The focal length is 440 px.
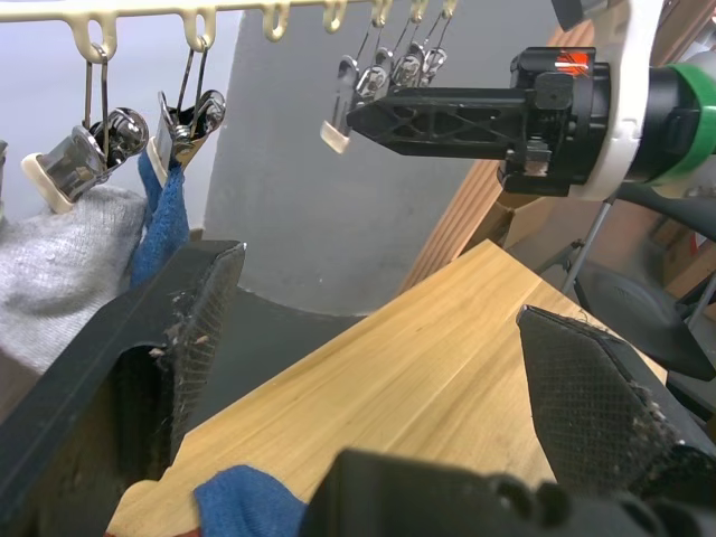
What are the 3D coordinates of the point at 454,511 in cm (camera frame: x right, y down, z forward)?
(0.9, 2.4, 4.2)

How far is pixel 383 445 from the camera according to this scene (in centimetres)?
35.8

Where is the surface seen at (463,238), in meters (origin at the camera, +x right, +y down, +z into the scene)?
(0.142, -0.037, 0.591)

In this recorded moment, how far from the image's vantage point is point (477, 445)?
37.9 centimetres

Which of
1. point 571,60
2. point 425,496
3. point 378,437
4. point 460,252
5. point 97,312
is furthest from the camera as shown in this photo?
point 460,252

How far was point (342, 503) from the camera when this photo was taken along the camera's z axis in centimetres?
4.2

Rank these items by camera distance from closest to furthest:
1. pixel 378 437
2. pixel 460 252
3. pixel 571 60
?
pixel 571 60 < pixel 378 437 < pixel 460 252

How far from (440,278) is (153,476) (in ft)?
1.68

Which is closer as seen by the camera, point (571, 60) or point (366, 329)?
point (571, 60)

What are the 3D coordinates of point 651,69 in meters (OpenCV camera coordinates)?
(0.120, -0.080, 0.177)

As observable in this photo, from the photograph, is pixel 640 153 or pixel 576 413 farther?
pixel 640 153

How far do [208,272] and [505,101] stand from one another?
15.0 cm

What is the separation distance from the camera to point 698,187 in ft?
0.63

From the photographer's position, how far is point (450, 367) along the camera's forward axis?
0.45m

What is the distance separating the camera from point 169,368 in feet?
0.20

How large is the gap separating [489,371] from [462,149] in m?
0.32

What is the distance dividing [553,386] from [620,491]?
2.3 cm

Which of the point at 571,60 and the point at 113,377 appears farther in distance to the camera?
the point at 571,60

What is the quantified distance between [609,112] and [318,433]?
0.30m

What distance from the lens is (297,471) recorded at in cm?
32.2

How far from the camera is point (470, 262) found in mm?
605

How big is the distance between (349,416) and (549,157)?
272 millimetres

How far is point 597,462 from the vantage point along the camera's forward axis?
0.236ft
